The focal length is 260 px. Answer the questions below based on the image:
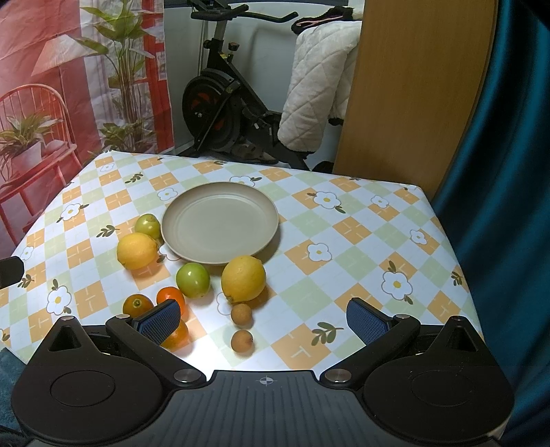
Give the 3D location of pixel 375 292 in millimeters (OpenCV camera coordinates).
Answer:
(172, 81, 363)

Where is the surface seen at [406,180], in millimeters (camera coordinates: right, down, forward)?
(394, -165, 615)

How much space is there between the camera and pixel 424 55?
0.383m

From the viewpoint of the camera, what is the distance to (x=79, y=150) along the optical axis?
32.58 inches

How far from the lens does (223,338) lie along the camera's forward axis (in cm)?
31.2

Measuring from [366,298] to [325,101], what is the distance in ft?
2.183

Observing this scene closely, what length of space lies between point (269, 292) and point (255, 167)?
0.329 metres

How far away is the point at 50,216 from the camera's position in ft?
1.453

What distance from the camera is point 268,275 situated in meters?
0.382

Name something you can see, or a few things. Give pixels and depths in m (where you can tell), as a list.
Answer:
- empty beige plate (220, 223): 0.444 m
- checkered flower cloth (344, 248): 0.423 m
- blue curtain (508, 171)
- white quilt (316, 96): 0.729 m
- wooden panel (412, 89): 0.457 m
- exercise bike (224, 110): 1.225 m

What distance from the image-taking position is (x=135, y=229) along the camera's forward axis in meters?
0.392

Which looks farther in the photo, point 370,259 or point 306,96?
point 306,96

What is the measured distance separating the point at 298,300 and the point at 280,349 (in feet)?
0.258

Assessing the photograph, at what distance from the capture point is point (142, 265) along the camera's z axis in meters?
0.355

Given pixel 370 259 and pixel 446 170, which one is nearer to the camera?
pixel 370 259

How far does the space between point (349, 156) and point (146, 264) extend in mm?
607

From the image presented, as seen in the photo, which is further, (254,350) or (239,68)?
(239,68)

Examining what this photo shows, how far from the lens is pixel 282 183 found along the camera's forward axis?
0.545m
